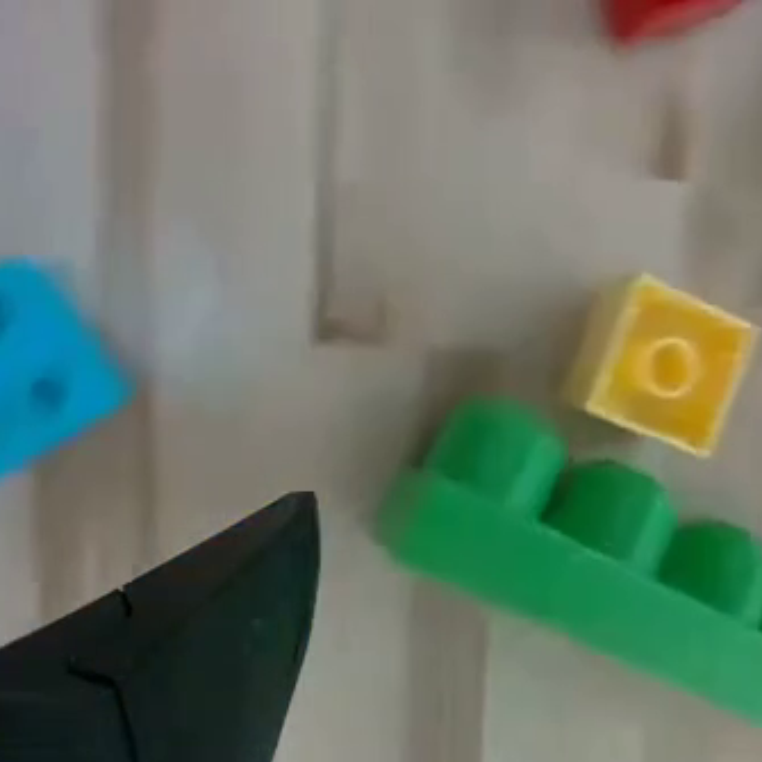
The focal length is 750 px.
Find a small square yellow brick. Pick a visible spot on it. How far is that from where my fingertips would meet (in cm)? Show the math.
Where the fingertips would meet: pixel (562, 532), depth ≈ 10.9 cm
Small square yellow brick: pixel (665, 351), depth ≈ 16.6 cm
Forward = object depth − fingertip depth = 16.6 − 10.9 = 5.7 cm
Right of the fingertips ≈ 2.8 cm
Down from the fingertips ≈ -3.1 cm
Distance = √(forward² + right² + down²) = √(5.7² + 2.8² + (-3.1)²) = 7.1 cm
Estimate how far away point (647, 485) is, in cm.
16.5
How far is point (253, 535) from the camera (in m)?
0.09
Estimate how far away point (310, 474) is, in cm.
17.1
